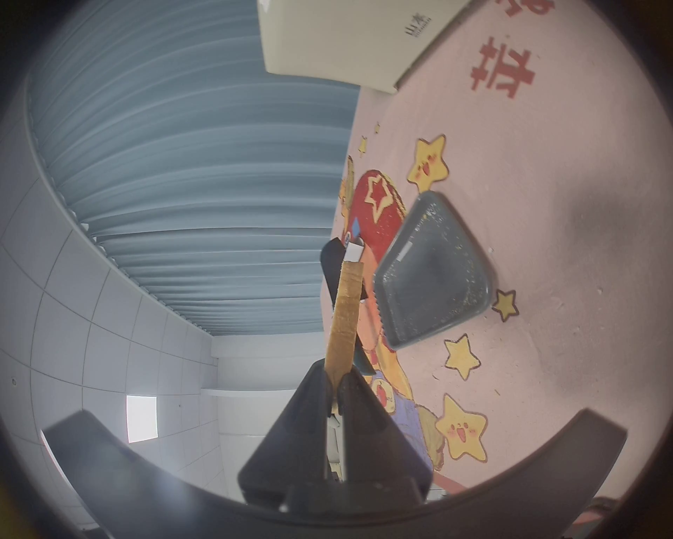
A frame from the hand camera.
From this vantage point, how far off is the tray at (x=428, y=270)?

about 0.156 m

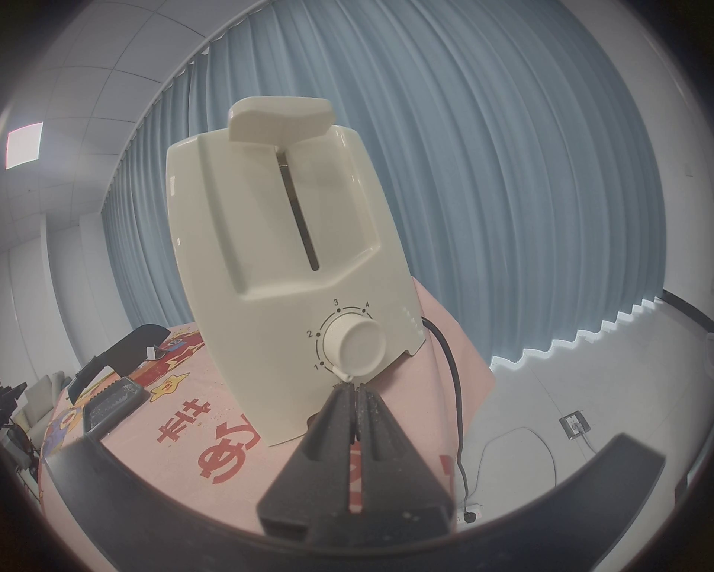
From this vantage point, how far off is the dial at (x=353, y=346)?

about 0.084 m

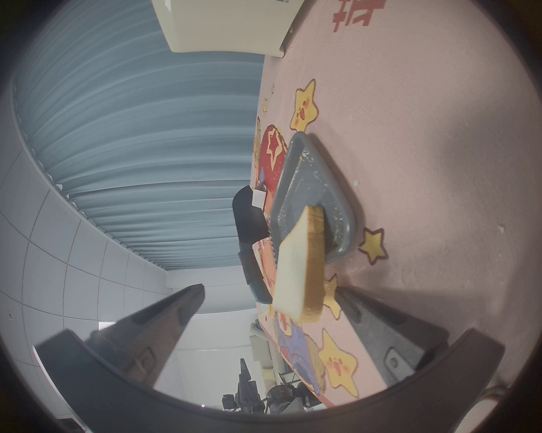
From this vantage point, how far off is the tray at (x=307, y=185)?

about 0.128 m

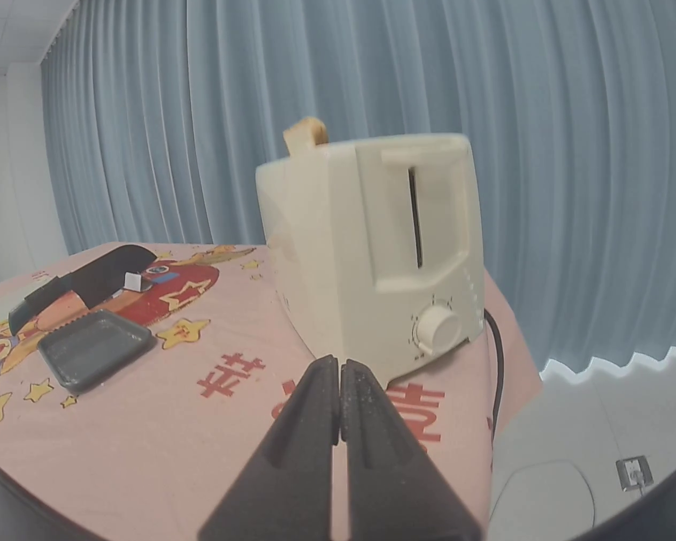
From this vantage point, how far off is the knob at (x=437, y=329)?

about 0.166 m

